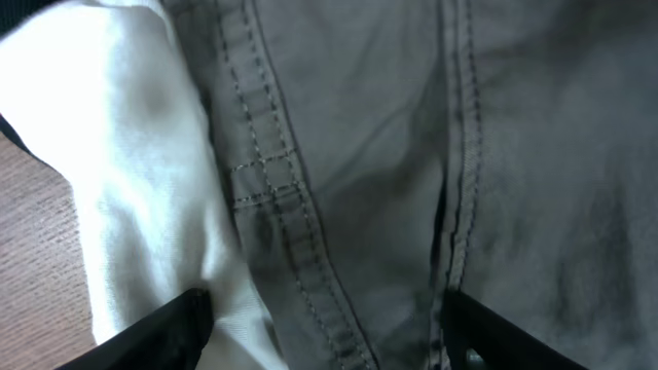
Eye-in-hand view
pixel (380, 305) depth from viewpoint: 10.5 cm
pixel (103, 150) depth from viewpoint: 9.4 cm
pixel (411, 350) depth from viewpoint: 10.7 cm
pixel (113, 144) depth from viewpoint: 9.4 cm
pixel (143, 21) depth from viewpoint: 9.4 cm
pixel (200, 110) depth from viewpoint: 10.3 cm
